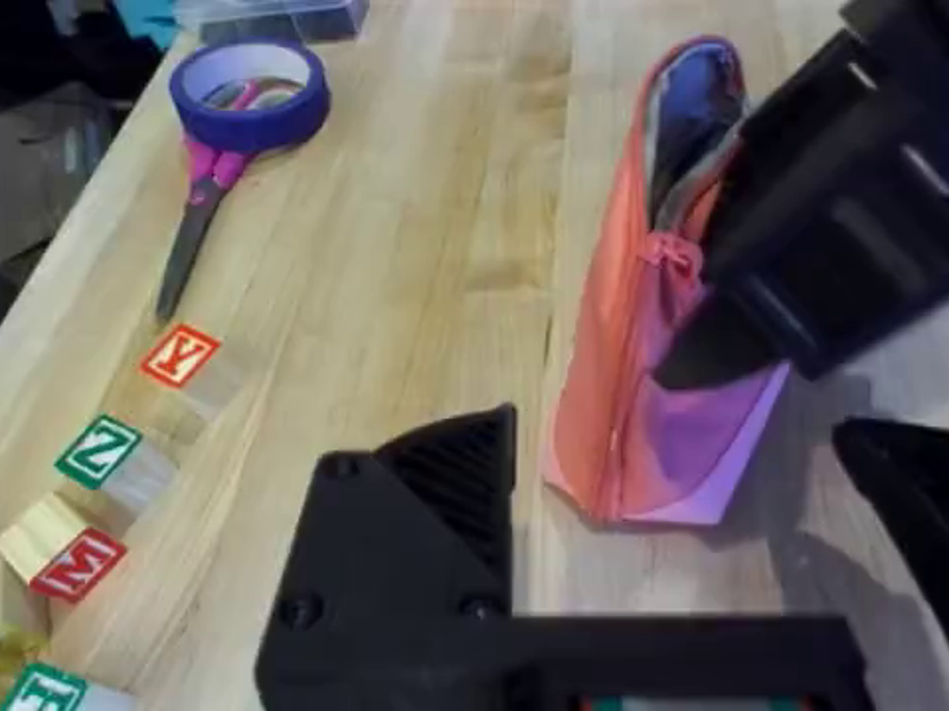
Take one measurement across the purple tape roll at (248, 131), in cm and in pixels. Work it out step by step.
Real span ≈ 9.3 cm
Edges: (176, 106), (327, 87)
Apparent span = √((327 − 176)² + (106 − 87)²) = 152 px
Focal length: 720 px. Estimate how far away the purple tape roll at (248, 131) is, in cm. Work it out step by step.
Depth = focal length × real span / apparent span = 720 × 9.3 / 152 = 44.1 cm
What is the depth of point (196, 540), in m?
0.321
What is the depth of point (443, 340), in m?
0.365
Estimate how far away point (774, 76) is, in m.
0.446
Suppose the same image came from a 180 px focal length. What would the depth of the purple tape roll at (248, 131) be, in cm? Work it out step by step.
Depth = focal length × real span / apparent span = 180 × 9.3 / 152 = 11.0 cm
